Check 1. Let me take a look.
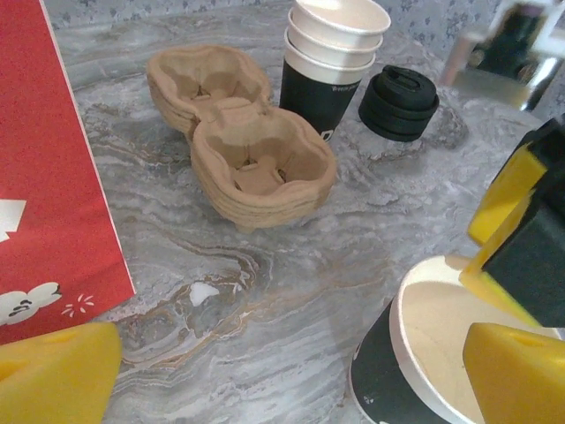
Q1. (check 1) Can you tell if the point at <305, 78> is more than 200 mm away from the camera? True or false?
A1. True.

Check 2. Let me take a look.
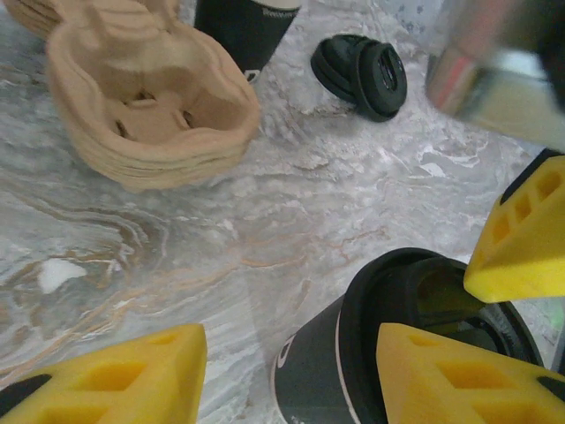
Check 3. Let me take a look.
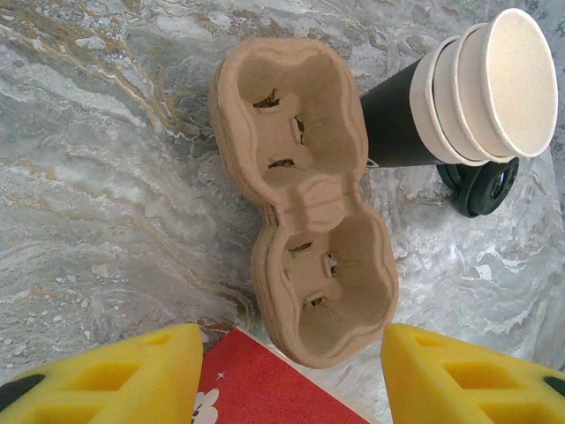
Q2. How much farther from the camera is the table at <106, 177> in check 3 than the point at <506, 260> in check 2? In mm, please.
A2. 98 mm.

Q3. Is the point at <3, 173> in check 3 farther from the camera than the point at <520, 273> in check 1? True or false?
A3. True.

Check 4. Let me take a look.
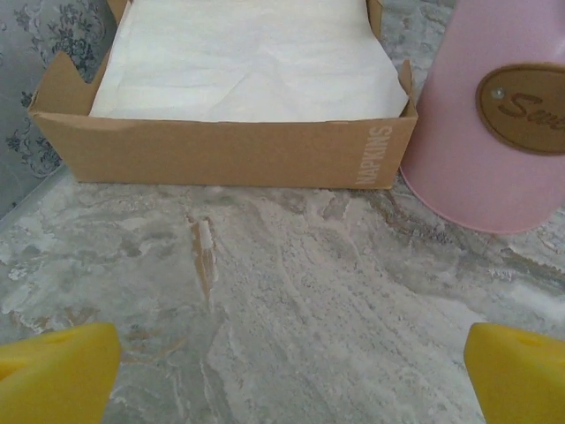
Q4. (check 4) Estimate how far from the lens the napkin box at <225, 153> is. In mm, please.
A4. 195 mm.

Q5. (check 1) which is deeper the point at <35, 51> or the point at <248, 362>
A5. The point at <248, 362>.

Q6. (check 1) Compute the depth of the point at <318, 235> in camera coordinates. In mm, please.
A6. 321 mm.

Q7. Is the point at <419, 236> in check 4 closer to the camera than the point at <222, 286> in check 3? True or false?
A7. True.

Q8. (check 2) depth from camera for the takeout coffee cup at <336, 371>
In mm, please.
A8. 126 mm.

